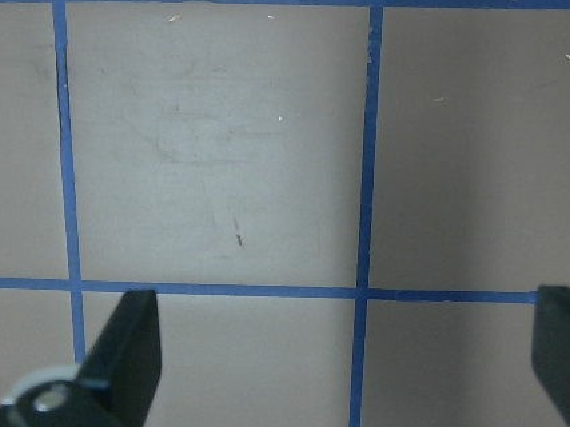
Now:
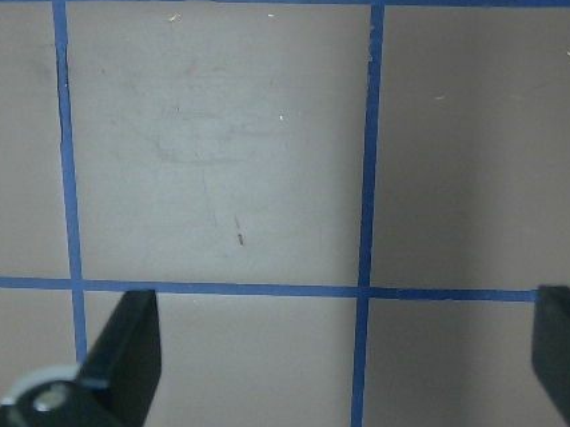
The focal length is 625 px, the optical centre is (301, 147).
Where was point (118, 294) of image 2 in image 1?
[117, 294]
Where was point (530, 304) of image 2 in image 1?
[530, 306]
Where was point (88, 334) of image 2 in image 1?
[87, 334]
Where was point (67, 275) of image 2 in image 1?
[66, 276]
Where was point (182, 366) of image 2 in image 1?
[180, 367]
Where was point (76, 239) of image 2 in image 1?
[75, 240]
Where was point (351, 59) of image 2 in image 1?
[350, 60]
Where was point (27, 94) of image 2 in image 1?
[26, 94]
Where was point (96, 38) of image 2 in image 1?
[96, 38]
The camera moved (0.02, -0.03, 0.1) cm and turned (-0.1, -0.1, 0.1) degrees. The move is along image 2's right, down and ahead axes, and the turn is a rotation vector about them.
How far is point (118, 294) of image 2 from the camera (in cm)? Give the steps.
Match in image 1: (117, 294)
Lens distortion: small
Without the rotation = (117, 294) rotated by (0.1, 0.1, -0.1) degrees = (119, 293)
Shift in x = 119 - 118 = 1 px, too small to triangulate
Estimated depth ≈ 52.5 cm
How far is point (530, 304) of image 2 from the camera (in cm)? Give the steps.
Match in image 1: (530, 306)
Lens distortion: small
Without the rotation = (530, 306) rotated by (0.1, 0.1, -0.1) degrees = (531, 305)
Shift in x = 531 - 530 = 1 px, too small to triangulate
Estimated depth ≈ 51.8 cm
